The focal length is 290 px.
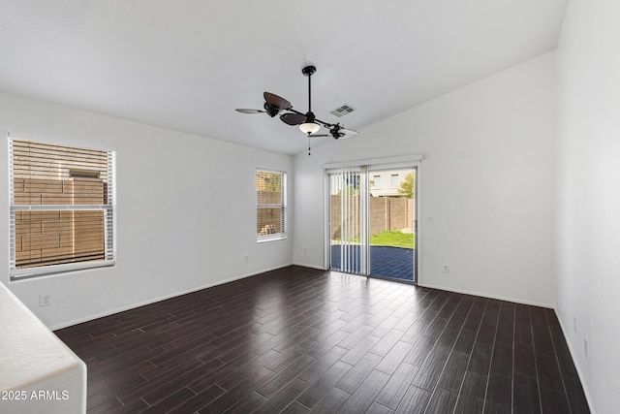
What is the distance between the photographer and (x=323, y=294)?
4.56m

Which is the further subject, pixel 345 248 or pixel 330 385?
pixel 345 248

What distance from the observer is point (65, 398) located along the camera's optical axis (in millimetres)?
385

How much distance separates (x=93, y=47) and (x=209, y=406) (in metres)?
3.04

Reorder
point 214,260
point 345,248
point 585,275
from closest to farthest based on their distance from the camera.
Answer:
point 585,275 < point 214,260 < point 345,248

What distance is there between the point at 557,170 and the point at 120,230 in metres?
5.58

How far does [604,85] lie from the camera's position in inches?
69.9

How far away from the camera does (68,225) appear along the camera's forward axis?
3.50m

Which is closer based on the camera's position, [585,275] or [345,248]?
[585,275]

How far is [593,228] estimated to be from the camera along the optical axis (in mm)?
2021

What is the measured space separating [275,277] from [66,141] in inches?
146

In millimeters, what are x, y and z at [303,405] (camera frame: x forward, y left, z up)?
(2086, 45, -1416)

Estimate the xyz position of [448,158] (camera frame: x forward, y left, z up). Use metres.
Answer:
(4.66, -2.20, 0.77)

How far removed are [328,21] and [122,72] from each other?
2.07 metres

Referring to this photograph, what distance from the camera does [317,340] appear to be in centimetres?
303

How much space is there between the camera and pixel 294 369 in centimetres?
251

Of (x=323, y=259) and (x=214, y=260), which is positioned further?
(x=323, y=259)

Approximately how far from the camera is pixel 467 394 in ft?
7.25

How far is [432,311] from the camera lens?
3814 millimetres

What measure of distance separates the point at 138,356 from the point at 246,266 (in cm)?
291

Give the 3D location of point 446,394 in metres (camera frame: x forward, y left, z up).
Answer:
(2.21, -1.03, -1.41)

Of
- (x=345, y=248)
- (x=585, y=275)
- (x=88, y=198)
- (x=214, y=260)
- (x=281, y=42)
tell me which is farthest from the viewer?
(x=345, y=248)

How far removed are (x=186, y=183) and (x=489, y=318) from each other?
461 cm
